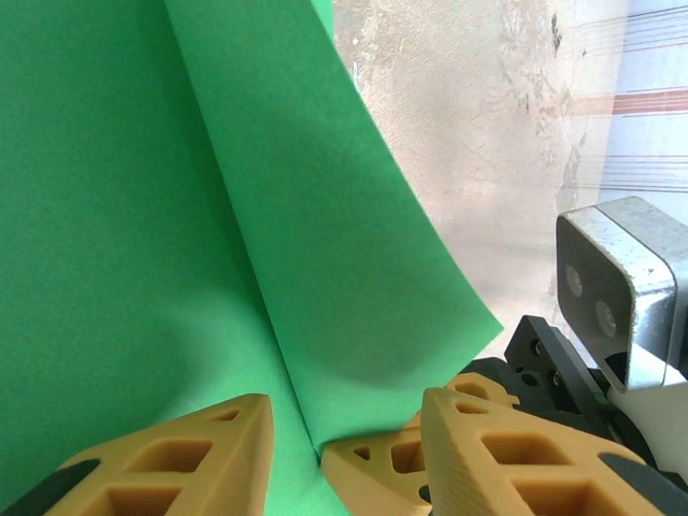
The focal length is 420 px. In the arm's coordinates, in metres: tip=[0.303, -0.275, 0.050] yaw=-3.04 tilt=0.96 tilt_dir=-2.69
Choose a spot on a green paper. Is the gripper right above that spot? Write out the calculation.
Green paper: at (349, 355)
Where the gripper would land: (245, 368)
Error right in the picture ≈ 0.014 m
Error up in the picture ≈ 0.006 m
Picture right, in the arm's axes = (cos(yaw), sin(yaw)) = (cos(-3.04), sin(-3.04)) = (-0.995, -0.101)
Picture up, in the arm's axes = (-sin(yaw), cos(yaw)) = (0.101, -0.995)
Move = error right * picture right + error up * picture up = 0.014 * (-0.995, -0.101) + 0.006 * (0.101, -0.995) = (-0.013, -0.007) m
New position = tip + move = (0.303, -0.275) + (-0.013, -0.007) = (0.290, -0.282) m
Length of the move = sqrt((-0.013)^2 + (-0.007)^2) = 0.015 m
Lined up (within 0.02 m)? 0.015 < 0.02, so yes
